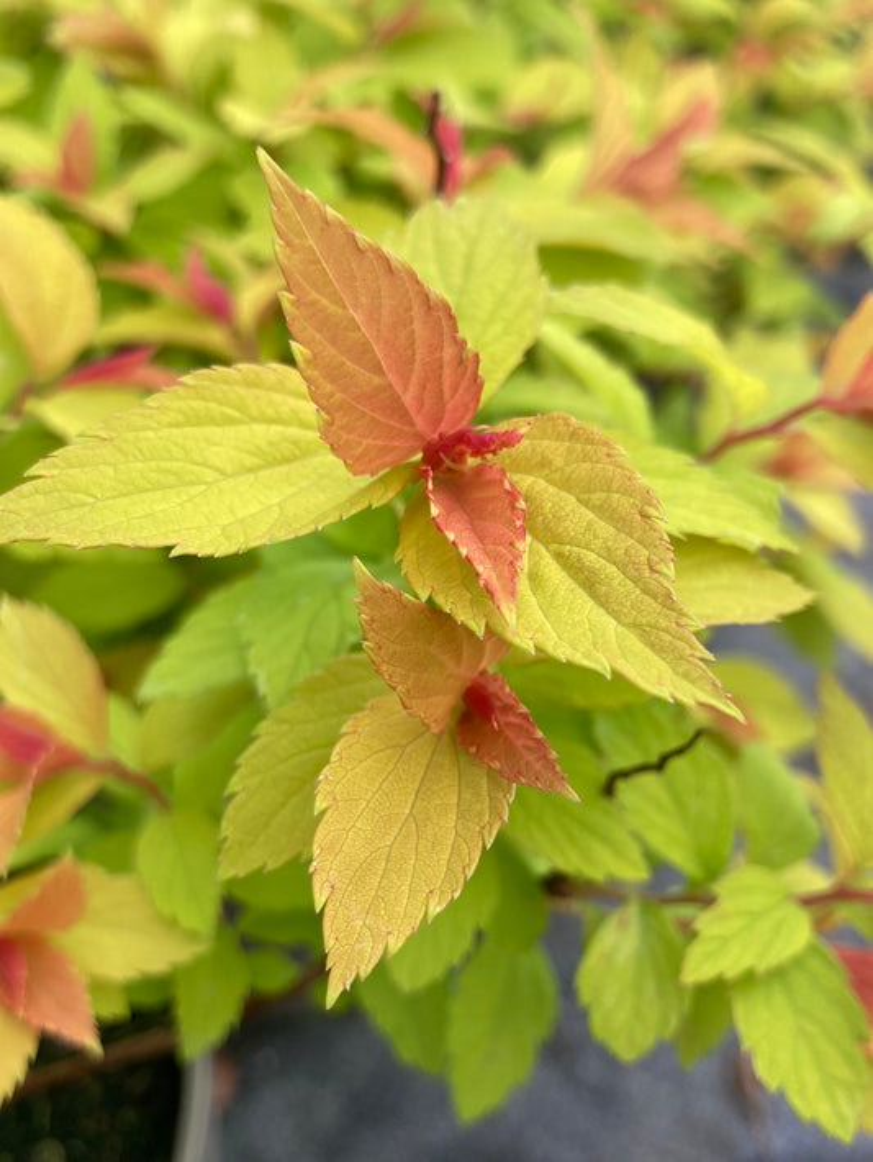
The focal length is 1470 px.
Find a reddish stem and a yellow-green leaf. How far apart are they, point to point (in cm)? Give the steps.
Reddish stem: at (768, 426), depth ≈ 18.8 cm
Yellow-green leaf: at (395, 833), depth ≈ 13.9 cm
Difference in the image plane ≈ 6.4 cm
Depth difference = 18.8 - 13.9 = 4.9 cm
Distance = sqrt(difference in the image plane^2 + depth difference^2) = sqrt(6.4^2 + 4.9^2) = 8.1 cm
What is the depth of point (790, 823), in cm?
19.4
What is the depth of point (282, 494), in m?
0.145
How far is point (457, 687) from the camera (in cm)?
14.6
